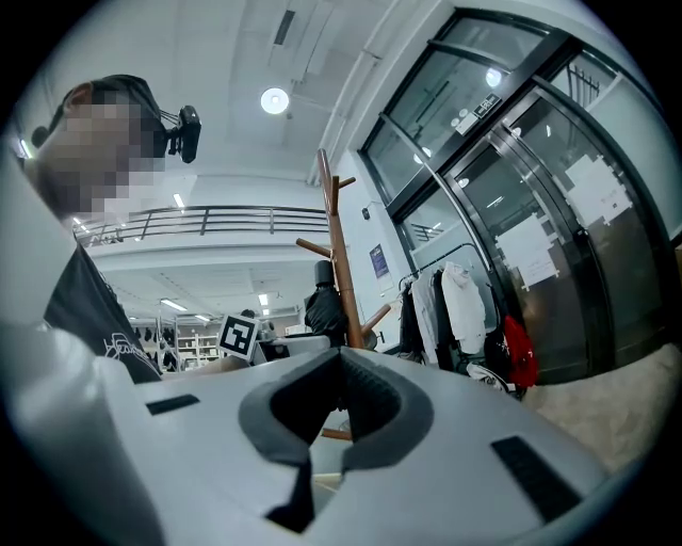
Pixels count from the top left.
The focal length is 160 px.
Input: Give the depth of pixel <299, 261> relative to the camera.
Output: Its depth is about 2.61 m.
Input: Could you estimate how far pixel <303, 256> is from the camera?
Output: About 2.62 m.
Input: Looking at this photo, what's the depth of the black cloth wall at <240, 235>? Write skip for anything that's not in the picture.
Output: skip
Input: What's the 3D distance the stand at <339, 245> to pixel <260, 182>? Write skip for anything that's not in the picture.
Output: Somewhere around 3.80 m.
